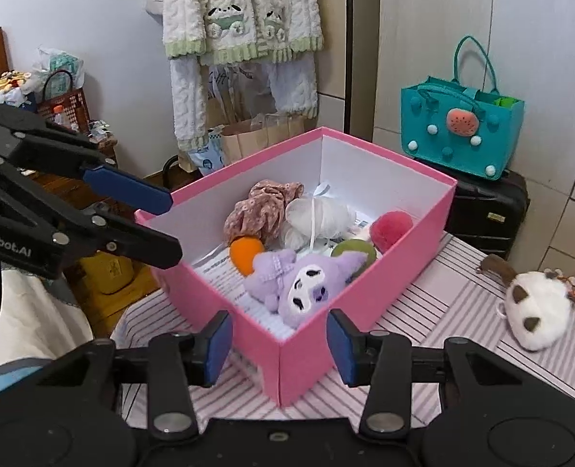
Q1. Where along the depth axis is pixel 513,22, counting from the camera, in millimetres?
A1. The distance between the lens and pixel 513,22 is 712mm.

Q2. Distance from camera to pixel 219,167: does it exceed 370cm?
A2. no

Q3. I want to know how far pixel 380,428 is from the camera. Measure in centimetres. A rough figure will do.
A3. From where the picture was taken, pixel 380,428 is about 5cm away.

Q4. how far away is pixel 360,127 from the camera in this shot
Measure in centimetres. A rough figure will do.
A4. Pixel 360,127 has a depth from the camera of 130cm.

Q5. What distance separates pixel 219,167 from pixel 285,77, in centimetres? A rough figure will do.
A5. A straight line from pixel 219,167 to pixel 285,77 would be 47cm long.

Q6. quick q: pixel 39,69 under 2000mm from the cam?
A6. yes

